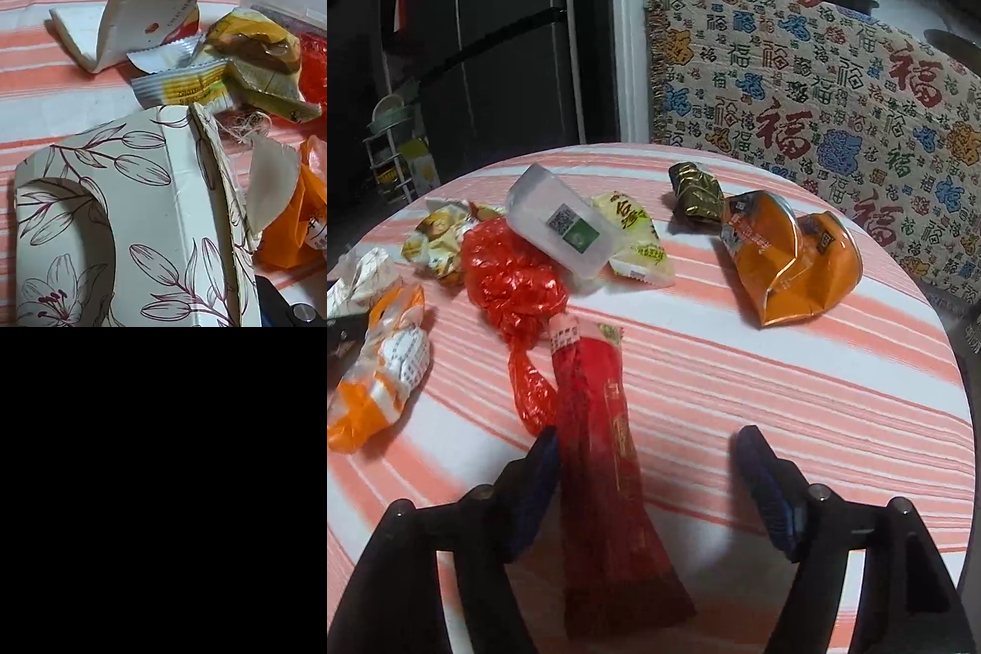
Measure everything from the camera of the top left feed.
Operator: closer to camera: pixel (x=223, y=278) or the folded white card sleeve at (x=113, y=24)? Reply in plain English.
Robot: Looking at pixel (x=223, y=278) and the folded white card sleeve at (x=113, y=24), what sits nearer the lens is pixel (x=223, y=278).
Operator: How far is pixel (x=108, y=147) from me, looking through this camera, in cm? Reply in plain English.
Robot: Pixel (x=108, y=147) is at a depth of 9.7 cm.
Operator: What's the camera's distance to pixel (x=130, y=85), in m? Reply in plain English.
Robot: In camera coordinates, pixel (x=130, y=85) has a depth of 0.162 m.
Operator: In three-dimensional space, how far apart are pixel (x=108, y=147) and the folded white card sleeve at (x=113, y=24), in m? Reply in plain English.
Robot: The real-world distance between pixel (x=108, y=147) and the folded white card sleeve at (x=113, y=24) is approximately 0.065 m.
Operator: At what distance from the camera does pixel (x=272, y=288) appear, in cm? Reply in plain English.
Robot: Pixel (x=272, y=288) appears at a camera distance of 9.5 cm.
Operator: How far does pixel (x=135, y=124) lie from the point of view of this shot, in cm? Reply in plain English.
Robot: The distance between the lens and pixel (x=135, y=124) is 9.8 cm.
